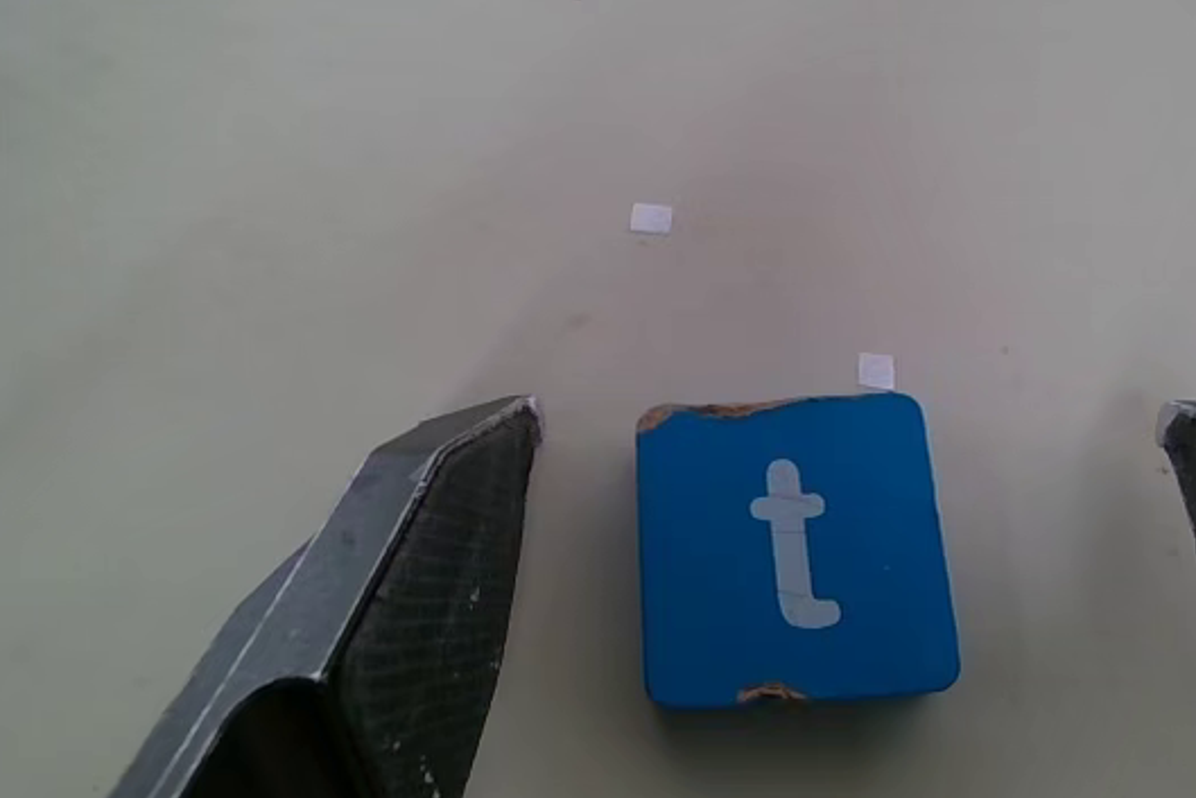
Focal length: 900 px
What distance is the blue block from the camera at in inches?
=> The blue block sits about 4 inches away.
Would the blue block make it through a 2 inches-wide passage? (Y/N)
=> Y
